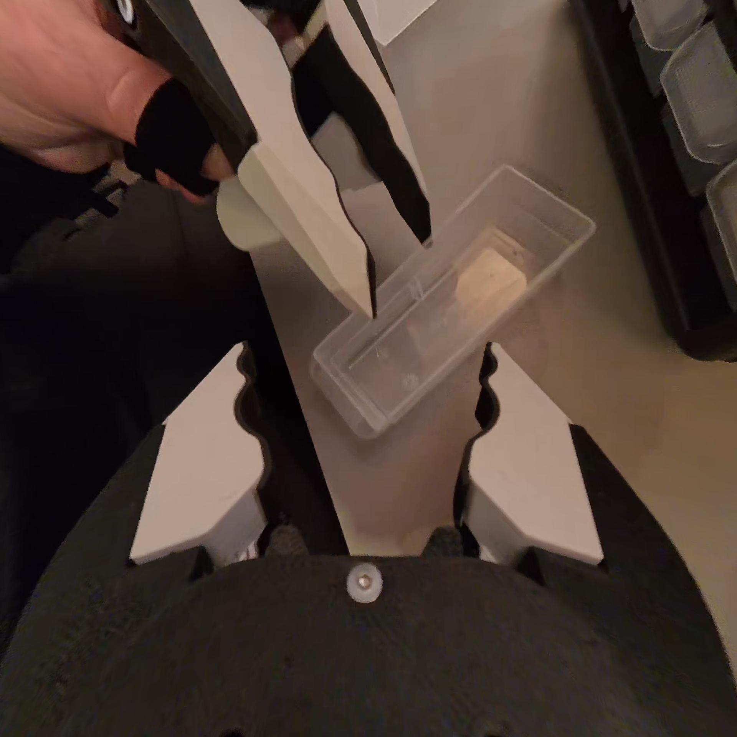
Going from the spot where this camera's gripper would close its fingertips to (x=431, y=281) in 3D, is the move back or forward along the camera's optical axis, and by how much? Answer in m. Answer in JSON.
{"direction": "forward", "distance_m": 0.046}

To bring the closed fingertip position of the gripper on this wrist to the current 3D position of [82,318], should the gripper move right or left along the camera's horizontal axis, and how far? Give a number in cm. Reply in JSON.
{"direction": "left", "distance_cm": 23.6}

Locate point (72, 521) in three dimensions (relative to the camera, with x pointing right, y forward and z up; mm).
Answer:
(-163, 170, -84)

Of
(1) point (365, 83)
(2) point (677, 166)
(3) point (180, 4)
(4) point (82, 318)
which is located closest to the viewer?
(3) point (180, 4)

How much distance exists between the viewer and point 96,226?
11.47 inches

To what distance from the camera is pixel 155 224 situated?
0.912 ft

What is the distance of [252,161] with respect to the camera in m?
0.090

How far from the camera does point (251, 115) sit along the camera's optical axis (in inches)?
3.37

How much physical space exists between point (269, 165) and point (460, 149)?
0.579 feet

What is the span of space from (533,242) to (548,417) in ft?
0.455

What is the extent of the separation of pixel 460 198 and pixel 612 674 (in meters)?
0.226

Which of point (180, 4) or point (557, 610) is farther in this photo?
point (180, 4)

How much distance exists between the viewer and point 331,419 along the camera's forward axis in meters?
0.202

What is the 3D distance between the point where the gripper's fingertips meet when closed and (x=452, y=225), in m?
0.101

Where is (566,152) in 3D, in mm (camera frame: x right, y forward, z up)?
(122, 191, 133)

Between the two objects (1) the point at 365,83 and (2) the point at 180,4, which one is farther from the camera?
(1) the point at 365,83

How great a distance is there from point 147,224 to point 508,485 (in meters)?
0.350

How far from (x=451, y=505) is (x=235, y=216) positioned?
178 mm

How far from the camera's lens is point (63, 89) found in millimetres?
100

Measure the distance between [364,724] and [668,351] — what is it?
0.204 meters

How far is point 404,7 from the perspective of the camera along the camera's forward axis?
0.243 metres

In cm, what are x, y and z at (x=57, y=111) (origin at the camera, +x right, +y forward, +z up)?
(-10.9, 10.8, 9.0)

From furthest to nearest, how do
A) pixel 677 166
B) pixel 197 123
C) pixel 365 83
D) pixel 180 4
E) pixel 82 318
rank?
pixel 82 318, pixel 677 166, pixel 365 83, pixel 197 123, pixel 180 4

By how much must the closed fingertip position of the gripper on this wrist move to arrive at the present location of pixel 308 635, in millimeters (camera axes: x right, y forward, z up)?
(-9, -109, -53)

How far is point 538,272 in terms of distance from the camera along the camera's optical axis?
181mm

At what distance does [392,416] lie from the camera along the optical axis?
185mm
